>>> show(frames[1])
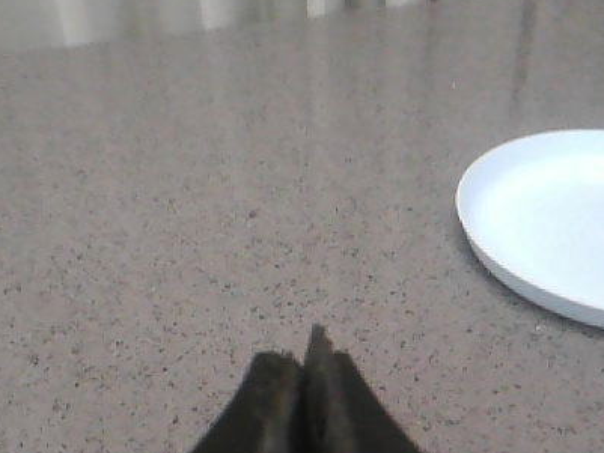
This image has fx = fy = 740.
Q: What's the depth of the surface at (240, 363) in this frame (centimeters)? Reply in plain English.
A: From the viewpoint of this photo, the surface at (240, 363) is 35.1 cm away.
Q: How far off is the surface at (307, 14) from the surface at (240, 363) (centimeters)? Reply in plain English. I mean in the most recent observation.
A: Taking depth into account, the surface at (240, 363) and the surface at (307, 14) are 50.6 cm apart.
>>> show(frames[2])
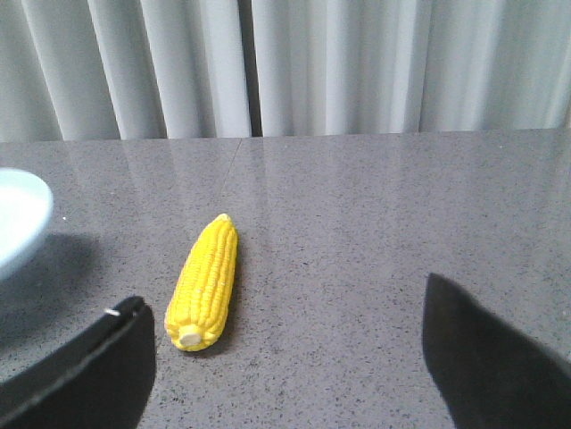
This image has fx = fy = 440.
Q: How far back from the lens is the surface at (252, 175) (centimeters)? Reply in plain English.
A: The distance from the camera to the surface at (252, 175) is 65.2 cm.
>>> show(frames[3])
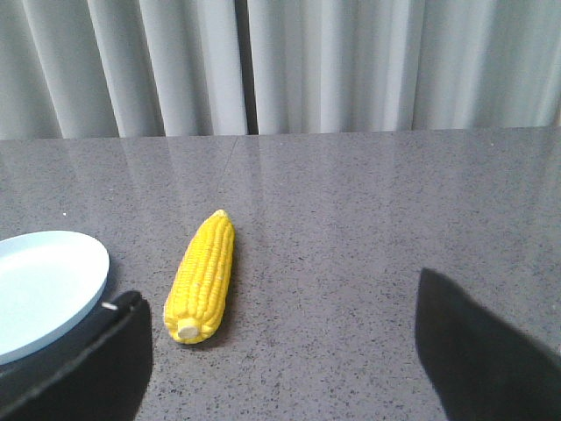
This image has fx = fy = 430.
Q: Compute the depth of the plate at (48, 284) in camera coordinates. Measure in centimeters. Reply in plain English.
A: The plate at (48, 284) is at a depth of 44.6 cm.
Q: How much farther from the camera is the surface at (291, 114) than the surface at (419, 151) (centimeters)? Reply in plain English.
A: Relative to the camera, the surface at (291, 114) is deeper than the surface at (419, 151) by 11.3 cm.
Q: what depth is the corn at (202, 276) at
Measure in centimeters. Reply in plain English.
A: The corn at (202, 276) sits 38.1 cm from the camera.
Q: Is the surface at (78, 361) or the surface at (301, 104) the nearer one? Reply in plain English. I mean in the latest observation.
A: In the comparison between the surface at (78, 361) and the surface at (301, 104), the closer to the camera is the surface at (78, 361).
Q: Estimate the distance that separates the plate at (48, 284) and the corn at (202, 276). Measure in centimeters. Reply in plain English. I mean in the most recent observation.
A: The distance from the plate at (48, 284) to the corn at (202, 276) is 18.2 cm.
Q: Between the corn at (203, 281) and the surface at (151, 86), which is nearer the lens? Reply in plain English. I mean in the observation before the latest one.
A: Measured from the camera, the closer of the surface at (151, 86) and the corn at (203, 281) is the corn at (203, 281).
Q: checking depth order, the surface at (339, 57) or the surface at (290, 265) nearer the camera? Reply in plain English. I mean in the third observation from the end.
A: Between the surface at (339, 57) and the surface at (290, 265), the one more in the foreground is the surface at (290, 265).
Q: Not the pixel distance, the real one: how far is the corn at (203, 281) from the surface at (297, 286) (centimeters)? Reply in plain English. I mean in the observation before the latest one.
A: Going straight from the corn at (203, 281) to the surface at (297, 286) covers 10.3 cm.
